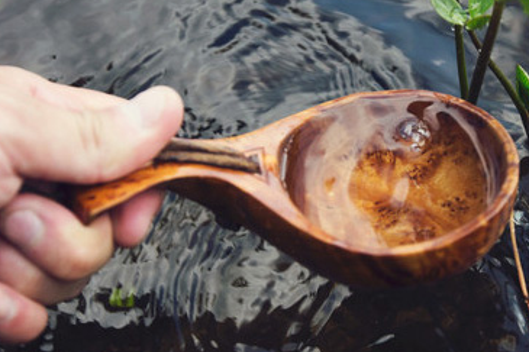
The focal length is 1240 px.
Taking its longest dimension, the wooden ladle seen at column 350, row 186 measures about 17.4 centimeters.
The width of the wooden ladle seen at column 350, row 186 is 7.5 centimeters.
